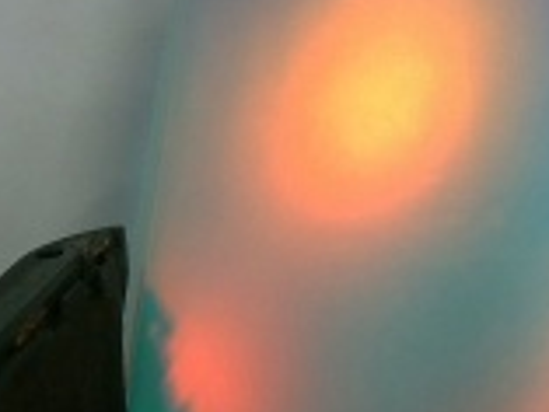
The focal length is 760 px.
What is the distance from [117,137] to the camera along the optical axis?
0.472 ft

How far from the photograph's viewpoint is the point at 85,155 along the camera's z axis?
0.14m

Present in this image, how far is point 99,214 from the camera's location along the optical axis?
139mm

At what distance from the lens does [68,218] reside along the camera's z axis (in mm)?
139

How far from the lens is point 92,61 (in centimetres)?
15.0

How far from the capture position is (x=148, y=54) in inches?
5.90

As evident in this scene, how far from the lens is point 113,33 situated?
0.15 meters

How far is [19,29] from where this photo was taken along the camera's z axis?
153mm
